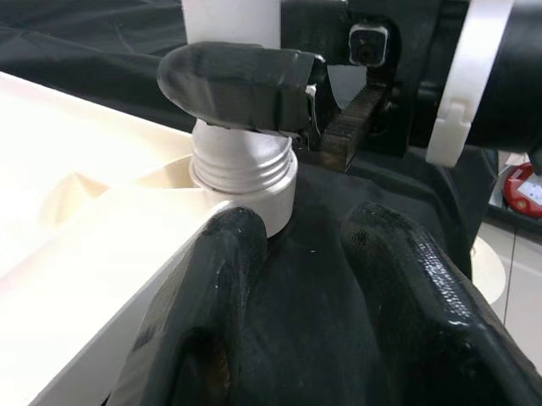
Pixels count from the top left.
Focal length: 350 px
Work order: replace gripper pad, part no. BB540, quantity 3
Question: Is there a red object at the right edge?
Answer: Yes, a red round one.

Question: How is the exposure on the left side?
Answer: The left side is very bright and looks overexposed.

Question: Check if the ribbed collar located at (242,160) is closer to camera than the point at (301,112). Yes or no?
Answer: no

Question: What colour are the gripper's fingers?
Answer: The gripper's fingers are black.

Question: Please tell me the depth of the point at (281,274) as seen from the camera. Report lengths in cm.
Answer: 16

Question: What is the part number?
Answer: The part number is BB540.

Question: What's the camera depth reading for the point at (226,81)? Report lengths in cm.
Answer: 10

